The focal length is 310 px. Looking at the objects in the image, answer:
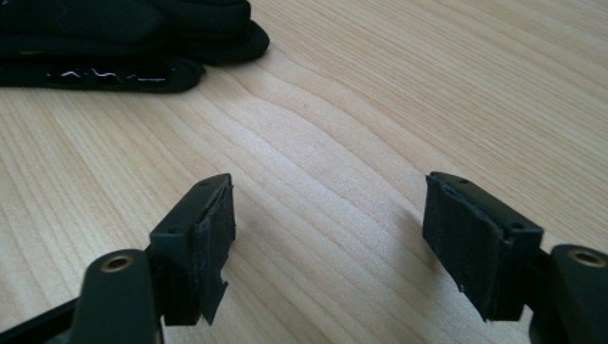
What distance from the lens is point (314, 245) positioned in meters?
0.11

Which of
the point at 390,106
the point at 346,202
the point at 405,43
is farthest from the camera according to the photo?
the point at 405,43

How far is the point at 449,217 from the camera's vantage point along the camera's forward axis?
0.08 m

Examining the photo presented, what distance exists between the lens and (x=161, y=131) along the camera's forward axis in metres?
0.13

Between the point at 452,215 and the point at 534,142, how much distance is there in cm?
8.0

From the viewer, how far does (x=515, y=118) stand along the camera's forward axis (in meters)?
0.14

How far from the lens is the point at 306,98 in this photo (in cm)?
13.8

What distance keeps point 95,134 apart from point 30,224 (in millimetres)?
40

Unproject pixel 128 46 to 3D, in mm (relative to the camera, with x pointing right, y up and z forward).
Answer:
(-73, 53, 129)

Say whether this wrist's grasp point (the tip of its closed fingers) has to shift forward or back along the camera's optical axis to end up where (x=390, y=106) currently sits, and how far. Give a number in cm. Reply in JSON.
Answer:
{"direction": "forward", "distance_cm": 2.4}

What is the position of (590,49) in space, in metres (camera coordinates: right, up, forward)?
(0.146, 0.063, 0.157)

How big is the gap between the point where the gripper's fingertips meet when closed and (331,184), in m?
0.007

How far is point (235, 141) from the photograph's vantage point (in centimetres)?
12.6

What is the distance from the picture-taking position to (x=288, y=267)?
102 millimetres

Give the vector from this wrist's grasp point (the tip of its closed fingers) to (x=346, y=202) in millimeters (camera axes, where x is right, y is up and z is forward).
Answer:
(7, -3, 1)

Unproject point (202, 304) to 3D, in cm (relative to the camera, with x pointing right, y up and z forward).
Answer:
(-2.2, -2.9, 6.7)

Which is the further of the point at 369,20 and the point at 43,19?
the point at 369,20

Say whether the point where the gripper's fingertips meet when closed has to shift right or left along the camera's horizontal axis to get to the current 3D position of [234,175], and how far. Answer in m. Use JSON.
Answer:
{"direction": "left", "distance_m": 0.035}

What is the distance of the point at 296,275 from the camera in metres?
0.10

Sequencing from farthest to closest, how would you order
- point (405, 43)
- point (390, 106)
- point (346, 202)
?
1. point (405, 43)
2. point (390, 106)
3. point (346, 202)

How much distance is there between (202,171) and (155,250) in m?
0.06

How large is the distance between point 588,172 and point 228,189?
138 millimetres

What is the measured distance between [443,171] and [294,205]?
0.06 metres

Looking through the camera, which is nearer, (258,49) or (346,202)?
(346,202)

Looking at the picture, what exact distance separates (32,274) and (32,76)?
0.09 meters

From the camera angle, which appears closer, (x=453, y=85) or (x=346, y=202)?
(x=346, y=202)

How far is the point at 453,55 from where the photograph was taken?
15.3 centimetres
